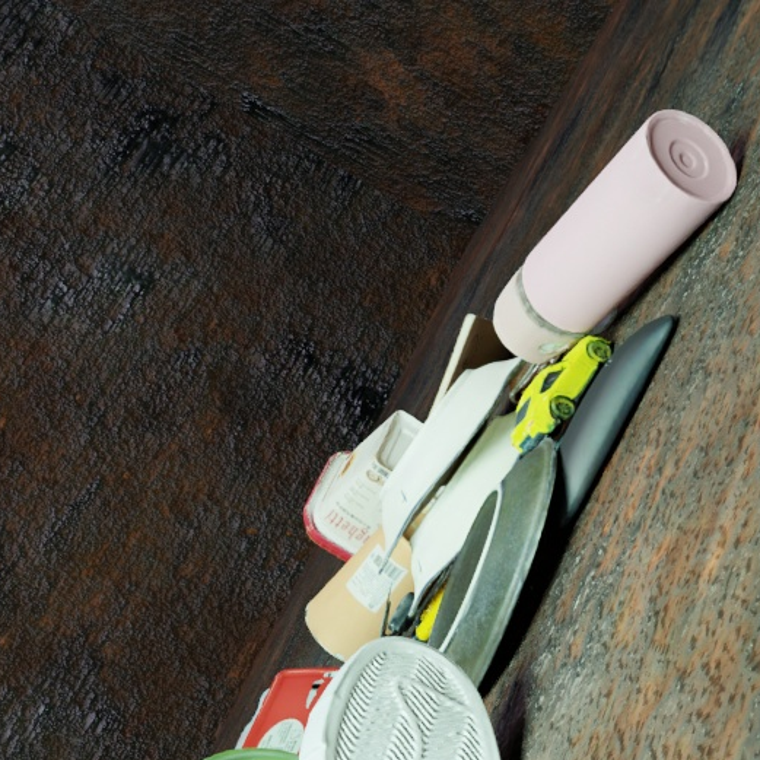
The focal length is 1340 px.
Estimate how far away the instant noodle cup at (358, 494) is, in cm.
123.4
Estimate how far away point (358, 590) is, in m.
1.055
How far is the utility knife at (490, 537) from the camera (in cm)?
91.3
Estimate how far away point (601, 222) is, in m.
0.814
